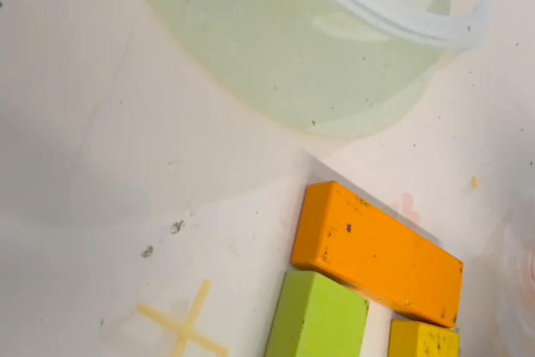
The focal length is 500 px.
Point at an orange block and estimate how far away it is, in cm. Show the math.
Position in the image: (356, 245)
Endpoints: (365, 292), (397, 221)
Size in the image = √((397 - 365)² + (292 - 221)²) = 78 px
Real size ≈ 2.9 cm
Distance = focal length · real size / size in the image = 500 · 2.9 / 78 = 18.6 cm
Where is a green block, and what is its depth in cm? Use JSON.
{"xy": [321, 312], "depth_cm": 16.4}
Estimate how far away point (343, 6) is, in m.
0.203
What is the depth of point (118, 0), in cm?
14.0
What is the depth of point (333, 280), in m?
0.178
